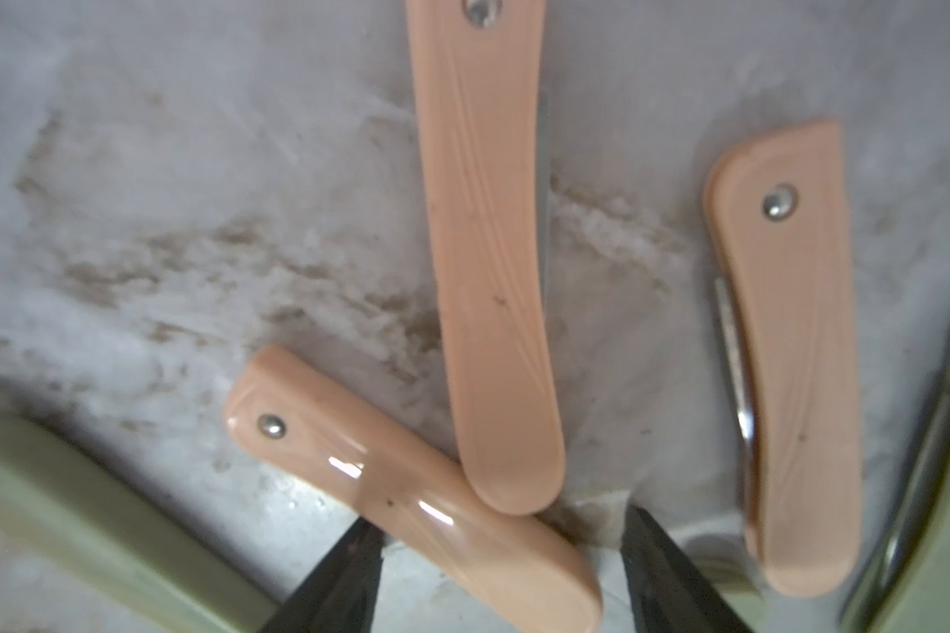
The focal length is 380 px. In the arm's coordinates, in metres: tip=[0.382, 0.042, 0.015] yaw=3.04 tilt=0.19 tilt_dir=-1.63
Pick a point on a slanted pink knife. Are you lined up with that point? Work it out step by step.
Slanted pink knife: at (412, 500)
Going straight down, the gripper lands at: (508, 531)
Error right in the picture ≈ -0.021 m
Error up in the picture ≈ 0.015 m
Picture right, in the arm's axes = (cos(yaw), sin(yaw)) = (cos(3.04), sin(3.04)) = (-0.995, 0.101)
Picture up, in the arm's axes = (-sin(yaw), cos(yaw)) = (-0.101, -0.995)
Move = error right × picture right + error up × picture up = -0.021 × (-0.995, 0.101) + 0.015 × (-0.101, -0.995) = (0.019, -0.017) m
Goal = tip + move = (0.382, 0.042) + (0.019, -0.017) = (0.401, 0.025) m
Length of the move = √(0.019² + (-0.017)²) = 0.025 m
Lined up (within 0.02 m)? 0.025 ≥ 0.02, so no
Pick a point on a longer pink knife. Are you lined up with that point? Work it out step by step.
Longer pink knife: at (486, 271)
Going straight down, the gripper lands at: (508, 531)
Error right in the picture ≈ -0.004 m
Error up in the picture ≈ 0.063 m
Picture right, in the arm's axes = (cos(yaw), sin(yaw)) = (cos(3.04), sin(3.04)) = (-0.995, 0.101)
Picture up, in the arm's axes = (-sin(yaw), cos(yaw)) = (-0.101, -0.995)
Move = error right × picture right + error up × picture up = -0.004 × (-0.995, 0.101) + 0.063 × (-0.101, -0.995) = (-0.002, -0.063) m
Goal = tip + move = (0.382, 0.042) + (-0.002, -0.063) = (0.380, -0.021) m
Length of the move = √((-0.002)² + (-0.063)²) = 0.063 m
Lined up (within 0.02 m)? 0.063 ≥ 0.02, so no
